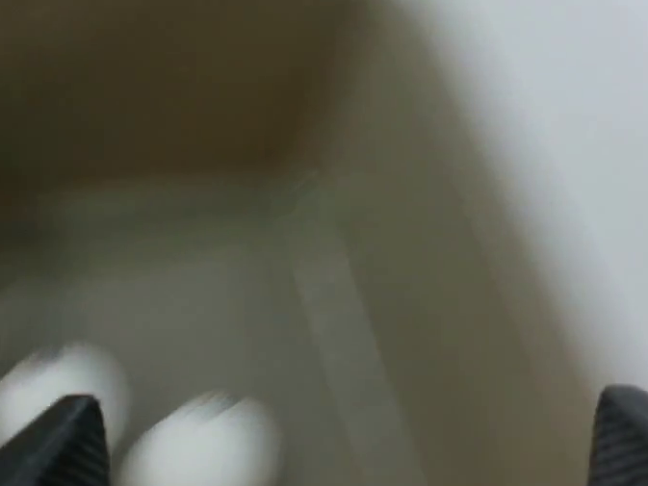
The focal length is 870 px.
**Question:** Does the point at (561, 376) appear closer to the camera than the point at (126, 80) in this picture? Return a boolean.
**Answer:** true

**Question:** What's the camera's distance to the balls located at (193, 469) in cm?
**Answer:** 27.5

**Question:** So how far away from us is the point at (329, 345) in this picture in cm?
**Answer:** 34.6

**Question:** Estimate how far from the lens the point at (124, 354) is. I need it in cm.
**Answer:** 33.0

